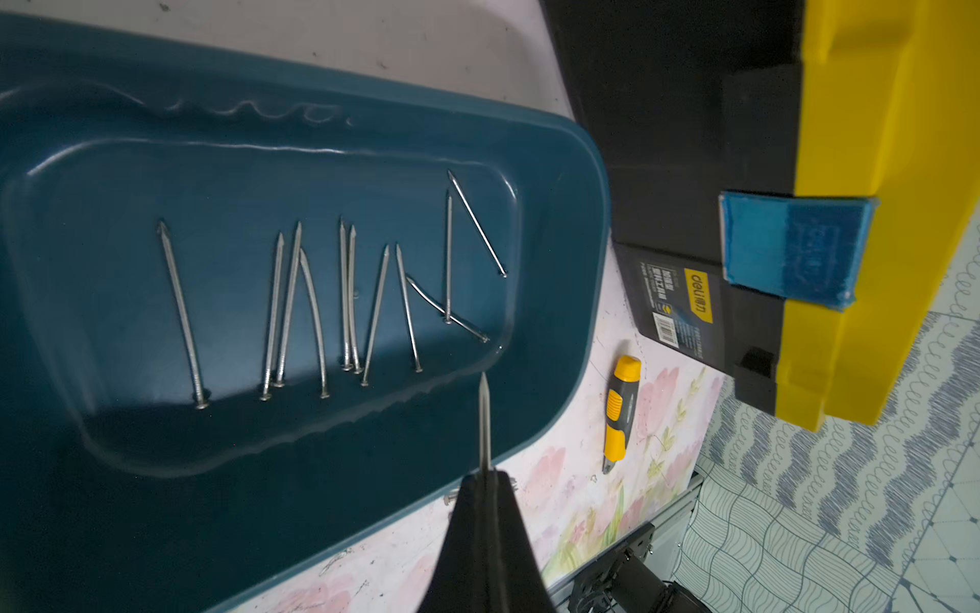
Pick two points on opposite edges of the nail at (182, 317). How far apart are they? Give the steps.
True size ≈ 7.7 cm
Endpoints: (161, 220), (202, 409)
Apparent size = sqrt((202 - 161)^2 + (409 - 220)^2) = 193 px
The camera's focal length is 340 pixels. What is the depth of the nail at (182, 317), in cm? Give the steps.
Depth = focal length * true size / apparent size = 340 * 7.7 / 193 = 13.6 cm
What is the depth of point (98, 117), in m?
0.104
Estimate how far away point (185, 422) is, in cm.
15.1
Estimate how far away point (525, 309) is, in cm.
24.0
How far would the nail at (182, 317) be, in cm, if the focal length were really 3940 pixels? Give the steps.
Depth = focal length * true size / apparent size = 3940 * 7.7 / 193 = 157.2 cm
